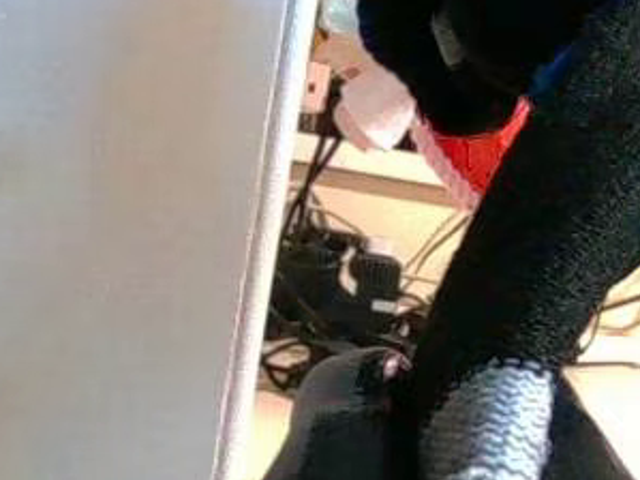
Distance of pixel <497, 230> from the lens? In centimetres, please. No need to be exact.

7cm

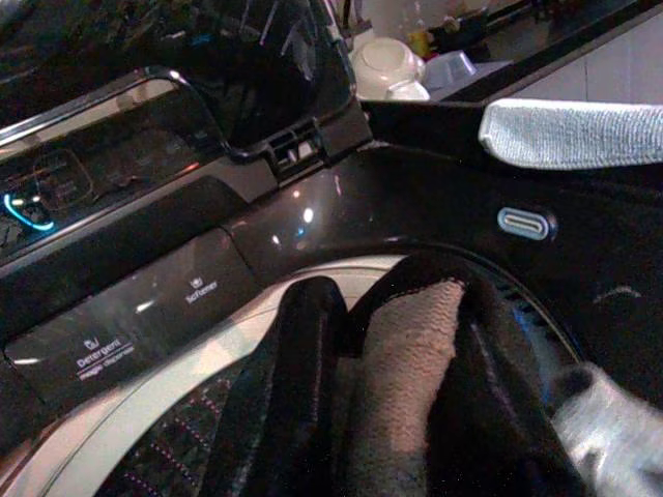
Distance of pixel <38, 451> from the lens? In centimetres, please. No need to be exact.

36cm

